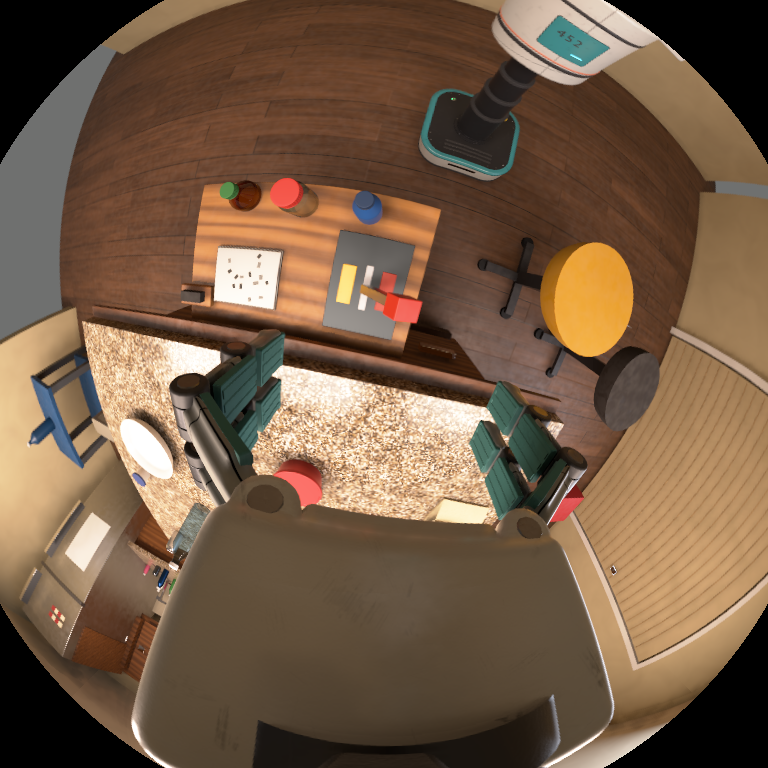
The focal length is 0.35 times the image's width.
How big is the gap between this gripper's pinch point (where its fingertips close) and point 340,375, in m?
0.43

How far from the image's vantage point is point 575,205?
3.518 feet

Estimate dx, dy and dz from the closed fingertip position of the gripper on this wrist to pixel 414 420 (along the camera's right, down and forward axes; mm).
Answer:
(69, 79, 459)

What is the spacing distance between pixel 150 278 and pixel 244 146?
110.8 centimetres

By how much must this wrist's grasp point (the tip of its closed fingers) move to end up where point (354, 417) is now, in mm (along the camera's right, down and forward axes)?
(-69, 71, 457)

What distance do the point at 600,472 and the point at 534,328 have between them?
6.231ft

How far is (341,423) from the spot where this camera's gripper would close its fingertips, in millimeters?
484

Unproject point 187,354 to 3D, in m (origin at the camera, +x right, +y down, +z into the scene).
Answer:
(-0.486, -0.073, 0.533)

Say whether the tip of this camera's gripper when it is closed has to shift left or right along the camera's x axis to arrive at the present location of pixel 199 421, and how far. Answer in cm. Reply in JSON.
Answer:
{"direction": "left", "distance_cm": 5.6}

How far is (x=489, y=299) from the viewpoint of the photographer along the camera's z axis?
139.1cm

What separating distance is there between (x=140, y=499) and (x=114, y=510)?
1.192 ft

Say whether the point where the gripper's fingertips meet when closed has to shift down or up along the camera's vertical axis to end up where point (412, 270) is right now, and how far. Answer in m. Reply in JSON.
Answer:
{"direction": "up", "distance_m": 0.260}

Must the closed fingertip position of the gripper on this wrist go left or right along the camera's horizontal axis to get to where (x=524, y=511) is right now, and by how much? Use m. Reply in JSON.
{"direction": "right", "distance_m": 0.036}

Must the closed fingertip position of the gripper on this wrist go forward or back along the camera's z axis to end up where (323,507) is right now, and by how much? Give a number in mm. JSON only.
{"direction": "back", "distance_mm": 96}

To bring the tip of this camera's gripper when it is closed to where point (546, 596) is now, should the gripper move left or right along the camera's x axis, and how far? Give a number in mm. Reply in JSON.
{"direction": "right", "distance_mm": 31}

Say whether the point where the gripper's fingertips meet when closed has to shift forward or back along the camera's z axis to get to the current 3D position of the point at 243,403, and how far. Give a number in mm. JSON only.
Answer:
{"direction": "back", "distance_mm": 52}

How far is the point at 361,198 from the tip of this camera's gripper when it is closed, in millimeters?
379

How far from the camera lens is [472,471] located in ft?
2.26

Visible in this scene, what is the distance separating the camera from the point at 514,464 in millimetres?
124

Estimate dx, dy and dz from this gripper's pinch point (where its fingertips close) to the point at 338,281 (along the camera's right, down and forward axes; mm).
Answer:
(-104, -236, 417)
